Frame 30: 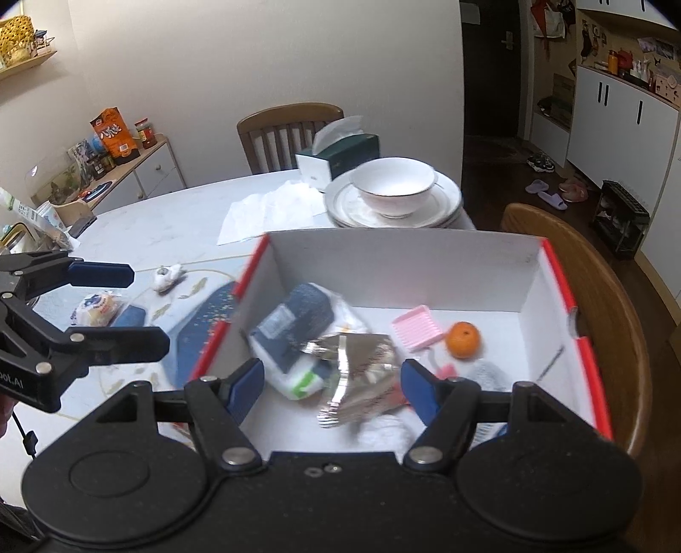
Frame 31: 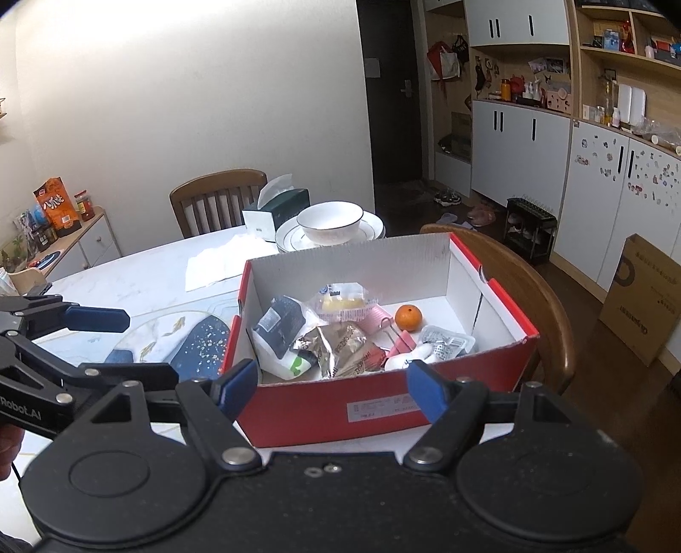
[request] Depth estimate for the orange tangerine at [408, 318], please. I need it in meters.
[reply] Roughly 0.404 meters.
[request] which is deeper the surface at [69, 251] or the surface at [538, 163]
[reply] Farther: the surface at [538, 163]
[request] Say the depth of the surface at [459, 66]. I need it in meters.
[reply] It's 2.246 meters away.
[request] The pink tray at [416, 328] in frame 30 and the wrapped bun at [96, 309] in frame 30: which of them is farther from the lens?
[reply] The wrapped bun is deeper.
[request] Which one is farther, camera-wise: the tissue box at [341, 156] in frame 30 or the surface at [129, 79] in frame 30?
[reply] The surface at [129, 79] in frame 30, by depth.
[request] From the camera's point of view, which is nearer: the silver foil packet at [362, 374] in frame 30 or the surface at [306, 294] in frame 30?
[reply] Looks like the silver foil packet at [362, 374] in frame 30.
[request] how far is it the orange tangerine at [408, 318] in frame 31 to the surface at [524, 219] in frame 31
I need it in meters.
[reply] 1.990 meters
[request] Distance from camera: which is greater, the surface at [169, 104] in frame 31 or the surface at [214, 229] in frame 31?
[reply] Looks like the surface at [214, 229] in frame 31.
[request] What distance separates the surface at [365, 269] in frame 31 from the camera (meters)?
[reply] Approximately 0.429 meters.
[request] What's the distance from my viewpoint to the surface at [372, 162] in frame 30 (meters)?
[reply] I'd say 0.437 meters.
